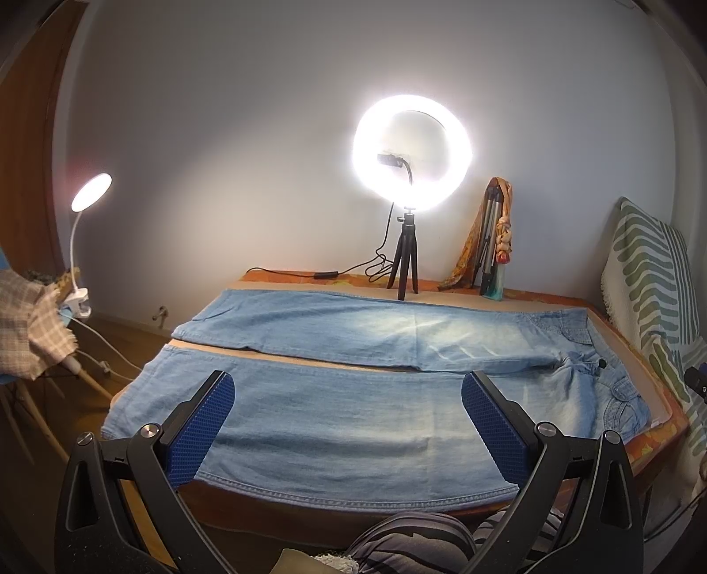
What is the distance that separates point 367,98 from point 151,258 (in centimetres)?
88.8

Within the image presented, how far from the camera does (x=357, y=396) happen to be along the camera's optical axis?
0.351m

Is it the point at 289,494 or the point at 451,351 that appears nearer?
the point at 289,494

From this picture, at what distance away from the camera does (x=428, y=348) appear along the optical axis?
451 millimetres

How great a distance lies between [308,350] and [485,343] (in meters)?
0.322

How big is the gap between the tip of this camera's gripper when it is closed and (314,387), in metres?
0.258

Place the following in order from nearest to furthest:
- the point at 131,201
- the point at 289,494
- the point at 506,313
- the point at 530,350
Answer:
the point at 289,494
the point at 530,350
the point at 506,313
the point at 131,201

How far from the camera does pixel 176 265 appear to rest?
31.67 inches

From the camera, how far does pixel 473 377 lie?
100 millimetres

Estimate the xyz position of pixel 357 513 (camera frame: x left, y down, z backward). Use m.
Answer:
(-0.008, 0.212, -0.204)

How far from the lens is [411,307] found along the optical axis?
0.587 meters

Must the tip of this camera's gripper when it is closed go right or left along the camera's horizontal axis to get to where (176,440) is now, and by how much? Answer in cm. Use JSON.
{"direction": "left", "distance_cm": 5.3}

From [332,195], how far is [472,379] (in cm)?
63.5

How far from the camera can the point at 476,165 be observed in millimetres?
590

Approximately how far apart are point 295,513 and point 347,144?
712 millimetres

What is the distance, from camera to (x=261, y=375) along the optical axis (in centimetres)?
37.9

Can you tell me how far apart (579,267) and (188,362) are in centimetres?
107.0

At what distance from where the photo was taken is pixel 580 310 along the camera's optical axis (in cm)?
49.8

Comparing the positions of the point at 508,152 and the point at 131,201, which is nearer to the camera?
the point at 508,152

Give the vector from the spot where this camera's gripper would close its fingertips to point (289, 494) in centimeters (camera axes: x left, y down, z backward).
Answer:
(6.0, 16.6, -8.8)

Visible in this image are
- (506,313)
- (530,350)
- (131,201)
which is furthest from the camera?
(131,201)

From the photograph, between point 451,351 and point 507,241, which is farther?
point 507,241

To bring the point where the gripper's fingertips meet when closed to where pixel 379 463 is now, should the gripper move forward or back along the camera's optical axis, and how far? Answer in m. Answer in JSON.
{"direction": "forward", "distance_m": 0.127}

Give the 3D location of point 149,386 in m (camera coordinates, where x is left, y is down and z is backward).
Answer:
(0.304, 0.139, -0.319)

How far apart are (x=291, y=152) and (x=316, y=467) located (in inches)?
26.50

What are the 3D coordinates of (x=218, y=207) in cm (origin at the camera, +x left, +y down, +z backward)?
(37.8, -25.7, -70.4)

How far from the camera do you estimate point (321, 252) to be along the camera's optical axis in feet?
2.395
